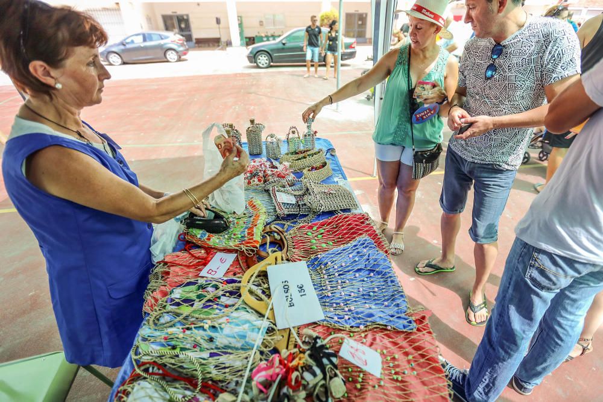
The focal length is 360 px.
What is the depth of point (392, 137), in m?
1.724
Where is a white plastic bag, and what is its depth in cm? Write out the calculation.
Pixel: (211, 167)
Edges: (205, 129), (234, 212)
Apparent size = √((234 − 205)² + (212 − 129)²) = 88 px
Physical size ≈ 32.4 cm
Depth = focal length × physical size / apparent size = 360 × 32.4 / 88 = 132.5 cm
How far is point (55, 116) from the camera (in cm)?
91.4
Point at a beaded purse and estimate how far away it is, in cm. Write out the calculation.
Pixel: (235, 231)
Edges: (187, 240), (266, 219)
Apparent size = √((266 − 187)² + (240 − 219)²) = 82 px
Physical size ≈ 27.6 cm
Depth = focal length × physical size / apparent size = 360 × 27.6 / 82 = 121.2 cm
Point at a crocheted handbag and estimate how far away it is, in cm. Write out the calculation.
Pixel: (328, 197)
Edges: (306, 194), (357, 202)
Apparent size = √((357 − 306)² + (202 − 194)²) = 52 px
Physical size ≈ 20.9 cm
Depth = focal length × physical size / apparent size = 360 × 20.9 / 52 = 144.7 cm
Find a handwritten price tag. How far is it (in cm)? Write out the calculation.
Pixel: (293, 295)
Edges: (283, 264), (303, 324)
Apparent size = √((303 − 283)² + (324 − 264)²) = 63 px
Physical size ≈ 17.1 cm
Depth = focal length × physical size / apparent size = 360 × 17.1 / 63 = 97.7 cm
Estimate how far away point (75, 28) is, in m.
0.868
